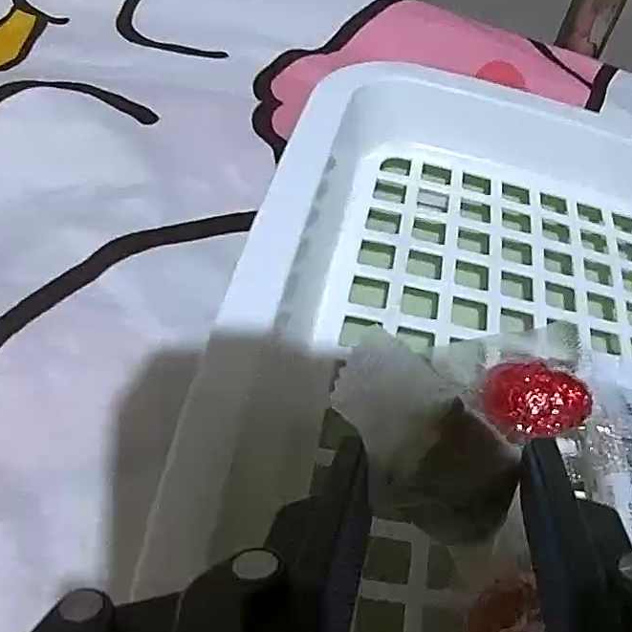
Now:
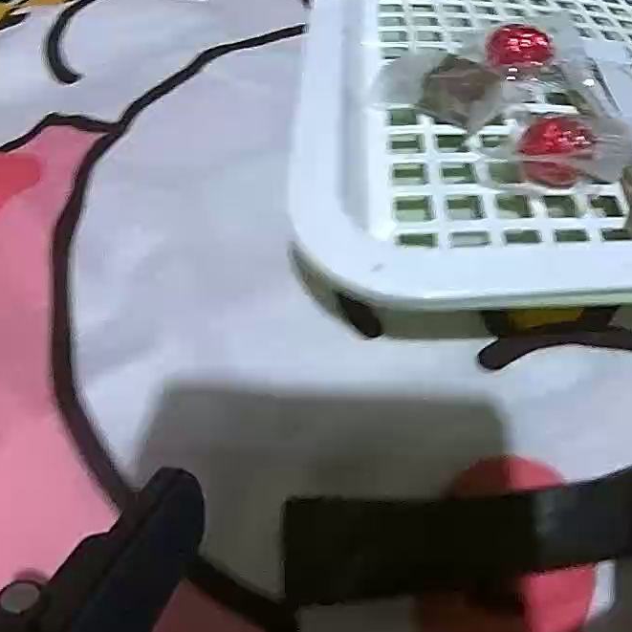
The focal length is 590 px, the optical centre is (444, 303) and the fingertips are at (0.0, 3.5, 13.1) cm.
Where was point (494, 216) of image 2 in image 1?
out of view
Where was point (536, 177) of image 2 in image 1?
out of view
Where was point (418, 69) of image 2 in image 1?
[380, 397]
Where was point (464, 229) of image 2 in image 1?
out of view
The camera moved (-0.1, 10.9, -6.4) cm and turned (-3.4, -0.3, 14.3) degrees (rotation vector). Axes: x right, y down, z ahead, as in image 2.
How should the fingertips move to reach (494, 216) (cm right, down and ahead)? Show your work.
Same point in image 1: out of view, so can't triangulate
Estimated depth ~ 17.9 cm
Right of the camera = (x - centre x) * depth / focal length = (494 - 444) * 17.9 / 590 = 1.5 cm
Down from the camera = (y - centre y) * depth / focal length = (216 - 303) * 17.9 / 590 = -2.6 cm
Offset = (right, down, depth) - fingertips = (1.5, -2.6, 17.9) - (0.0, 3.5, 13.1) = (1.5, -6.1, 4.8) cm
Would closing now pinch that exact spot? no
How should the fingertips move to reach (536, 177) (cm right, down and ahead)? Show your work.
Same point in image 1: out of view, so can't triangulate
Estimated depth ~ 18.5 cm
Right of the camera ~ 3.0 cm
Down from the camera ~ -4.1 cm
Offset = (right, down, depth) - fingertips = (3.0, -4.1, 18.5) - (0.0, 3.5, 13.1) = (3.0, -7.6, 5.4) cm
Would closing now pinch that exact spot? no
